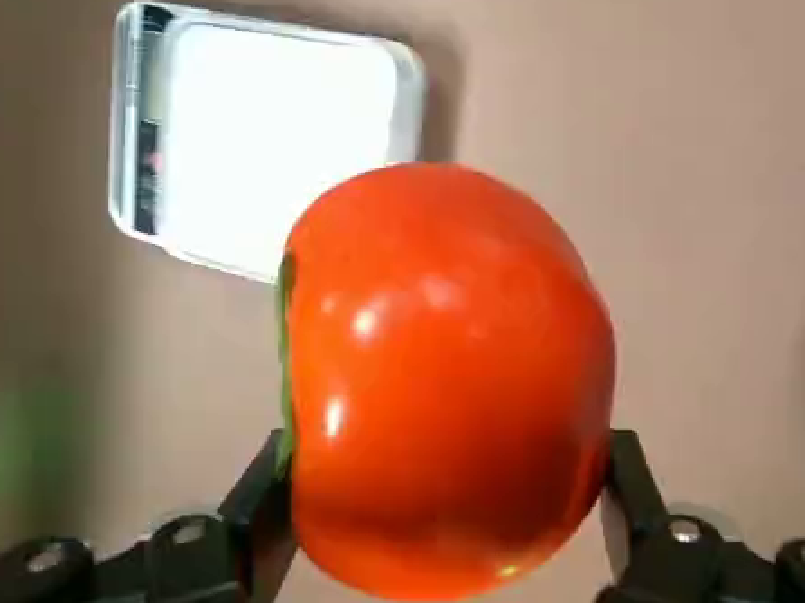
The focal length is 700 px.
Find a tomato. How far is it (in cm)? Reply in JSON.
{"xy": [452, 340], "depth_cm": 11.9}
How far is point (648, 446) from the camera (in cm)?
38.1
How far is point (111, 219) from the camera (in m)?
0.467
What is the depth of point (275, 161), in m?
0.382
